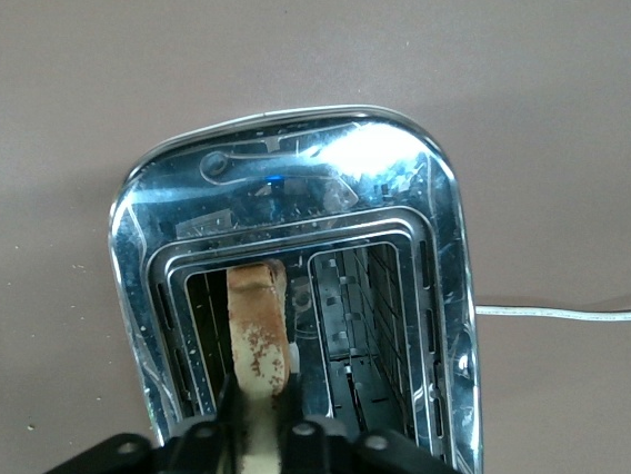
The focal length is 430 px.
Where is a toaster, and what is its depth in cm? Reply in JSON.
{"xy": [342, 194], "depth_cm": 16.8}
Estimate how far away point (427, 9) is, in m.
0.319
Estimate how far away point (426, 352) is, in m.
0.195
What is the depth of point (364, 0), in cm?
31.6
